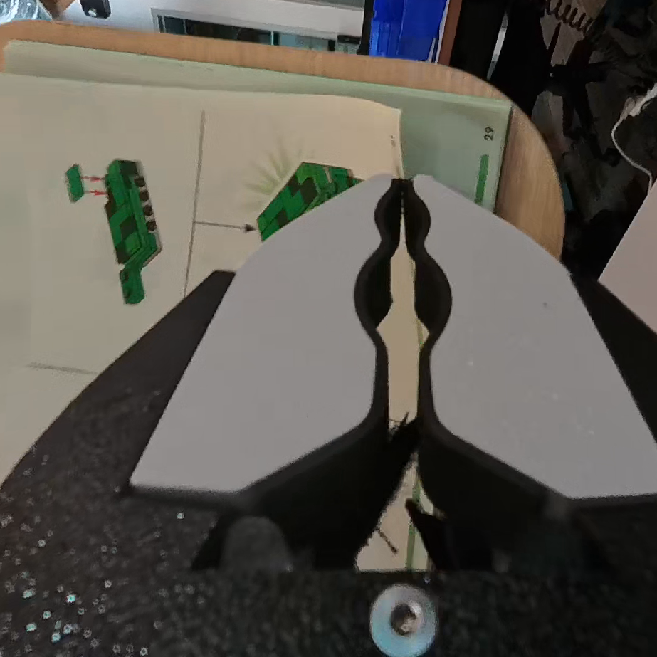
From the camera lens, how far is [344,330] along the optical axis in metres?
0.086

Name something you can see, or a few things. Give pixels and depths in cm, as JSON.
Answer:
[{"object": "open instruction booklet", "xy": [173, 205], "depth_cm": 18.3}, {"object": "tilted wooden board", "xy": [535, 176], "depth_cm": 15.3}]

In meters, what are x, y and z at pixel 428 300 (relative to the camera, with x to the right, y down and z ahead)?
(0.018, -0.006, 0.099)

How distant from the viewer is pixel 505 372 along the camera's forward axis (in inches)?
3.07

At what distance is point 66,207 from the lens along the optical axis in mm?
198

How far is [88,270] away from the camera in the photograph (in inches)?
7.90

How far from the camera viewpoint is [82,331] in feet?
0.687

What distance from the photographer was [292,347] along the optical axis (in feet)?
0.279

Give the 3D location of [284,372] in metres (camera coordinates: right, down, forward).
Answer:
(-0.005, 0.005, 0.081)

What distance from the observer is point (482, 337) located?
8.3 cm

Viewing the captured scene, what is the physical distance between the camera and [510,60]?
1.849 m

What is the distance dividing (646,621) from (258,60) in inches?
6.58
